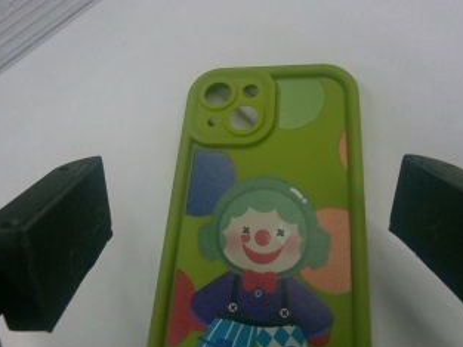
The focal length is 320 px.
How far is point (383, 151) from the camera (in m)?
0.133
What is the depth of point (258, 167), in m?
0.135
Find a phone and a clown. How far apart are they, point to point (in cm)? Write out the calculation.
Phone: at (264, 291), depth ≈ 11.6 cm
Clown: at (259, 310), depth ≈ 11.3 cm
Difference in the image plane ≈ 0.6 cm
Depth difference = 11.6 − 11.3 = 0.3 cm
Straight-line distance = √(difference in the image plane² + depth difference²) = √(0.6² + 0.3²) = 0.7 cm
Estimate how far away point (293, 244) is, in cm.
12.1
